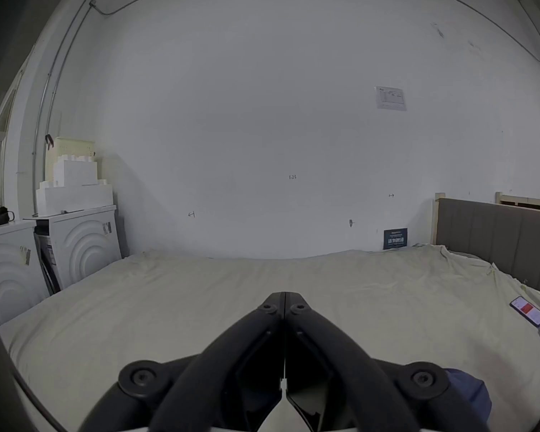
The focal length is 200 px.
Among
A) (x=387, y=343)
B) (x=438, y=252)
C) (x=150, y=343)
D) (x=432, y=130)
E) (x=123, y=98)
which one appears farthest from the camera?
(x=123, y=98)

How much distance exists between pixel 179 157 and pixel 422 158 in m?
1.572

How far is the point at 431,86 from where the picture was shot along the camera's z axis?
0.927 m

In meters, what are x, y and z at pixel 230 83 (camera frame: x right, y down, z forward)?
(-0.263, -0.829, 1.088)

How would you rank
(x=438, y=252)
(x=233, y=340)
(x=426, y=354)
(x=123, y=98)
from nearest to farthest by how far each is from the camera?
1. (x=233, y=340)
2. (x=426, y=354)
3. (x=438, y=252)
4. (x=123, y=98)

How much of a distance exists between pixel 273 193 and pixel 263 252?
14.05 inches

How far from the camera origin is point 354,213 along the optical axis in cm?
112.7

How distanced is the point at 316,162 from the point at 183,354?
3.526 ft

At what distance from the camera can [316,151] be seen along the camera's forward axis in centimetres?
110.1

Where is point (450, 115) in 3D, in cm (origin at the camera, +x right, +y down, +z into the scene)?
(128.5, -71.1, 94.2)

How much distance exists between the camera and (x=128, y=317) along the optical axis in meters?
0.529

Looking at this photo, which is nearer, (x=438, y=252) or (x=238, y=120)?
(x=438, y=252)

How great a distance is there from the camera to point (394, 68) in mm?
949

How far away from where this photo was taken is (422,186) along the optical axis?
1.051m

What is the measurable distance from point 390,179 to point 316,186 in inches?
18.32

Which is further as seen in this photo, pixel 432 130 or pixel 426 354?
pixel 432 130

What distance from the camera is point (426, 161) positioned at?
1023mm

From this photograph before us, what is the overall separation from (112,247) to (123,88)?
1.256m

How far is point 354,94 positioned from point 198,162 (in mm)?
1055

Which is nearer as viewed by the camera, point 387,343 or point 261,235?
point 387,343

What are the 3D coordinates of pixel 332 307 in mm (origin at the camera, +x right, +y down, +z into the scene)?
(202, 304, 610)

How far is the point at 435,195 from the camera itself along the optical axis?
103.0 cm

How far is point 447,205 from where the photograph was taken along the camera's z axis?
0.876 metres
